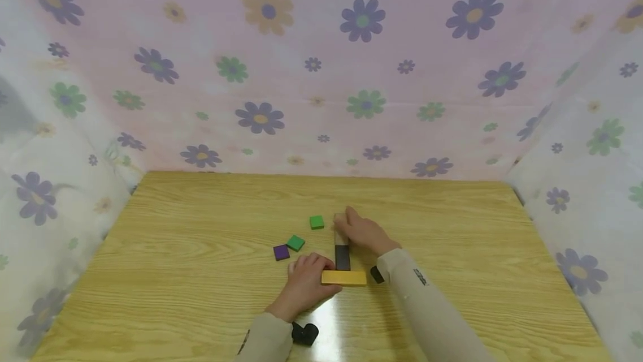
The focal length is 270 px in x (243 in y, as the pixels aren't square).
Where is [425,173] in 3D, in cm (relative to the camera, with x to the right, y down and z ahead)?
(27.4, -2.3, 71.1)

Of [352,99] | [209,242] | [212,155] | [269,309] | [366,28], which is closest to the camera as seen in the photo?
[366,28]

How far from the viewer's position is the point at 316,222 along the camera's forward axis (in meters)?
0.626

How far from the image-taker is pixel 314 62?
1.407 feet

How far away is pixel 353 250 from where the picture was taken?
584mm

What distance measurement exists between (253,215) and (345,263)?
245 mm

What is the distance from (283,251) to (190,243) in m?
0.212

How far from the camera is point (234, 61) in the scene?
430 millimetres

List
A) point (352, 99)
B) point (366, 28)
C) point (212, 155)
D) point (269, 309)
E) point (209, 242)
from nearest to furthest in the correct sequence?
point (366, 28) → point (269, 309) → point (352, 99) → point (209, 242) → point (212, 155)

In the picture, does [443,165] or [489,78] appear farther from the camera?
[443,165]

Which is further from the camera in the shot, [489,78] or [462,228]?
[462,228]

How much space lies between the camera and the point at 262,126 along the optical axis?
0.560 meters

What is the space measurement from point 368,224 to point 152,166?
0.576 metres

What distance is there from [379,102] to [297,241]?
1.189ft

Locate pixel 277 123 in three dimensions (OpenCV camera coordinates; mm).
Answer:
(-92, -133, 554)

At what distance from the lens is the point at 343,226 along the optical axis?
1.892ft

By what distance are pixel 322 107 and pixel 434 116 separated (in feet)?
0.728

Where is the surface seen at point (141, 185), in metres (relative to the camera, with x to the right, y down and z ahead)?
(-0.473, 0.012, 0.679)

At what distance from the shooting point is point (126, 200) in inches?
25.29

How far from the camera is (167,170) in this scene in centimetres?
70.2

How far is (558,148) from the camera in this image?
0.618 metres

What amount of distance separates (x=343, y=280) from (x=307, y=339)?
12.9 centimetres
